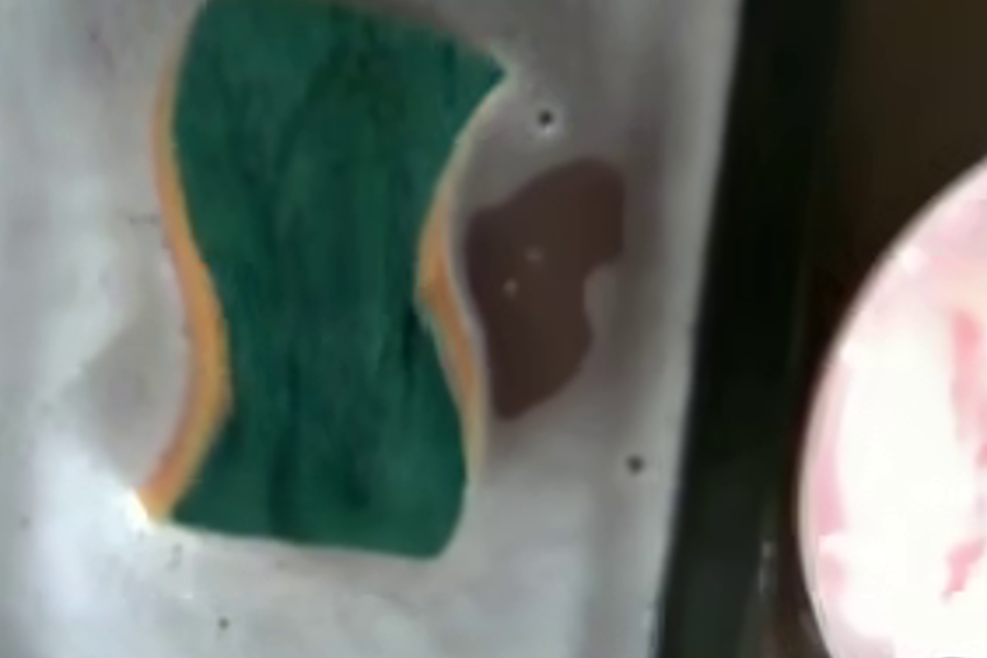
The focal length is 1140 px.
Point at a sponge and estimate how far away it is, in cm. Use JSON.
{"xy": [323, 103], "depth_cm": 23.1}
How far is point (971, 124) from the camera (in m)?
0.291
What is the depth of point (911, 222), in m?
0.291
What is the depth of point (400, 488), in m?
0.245
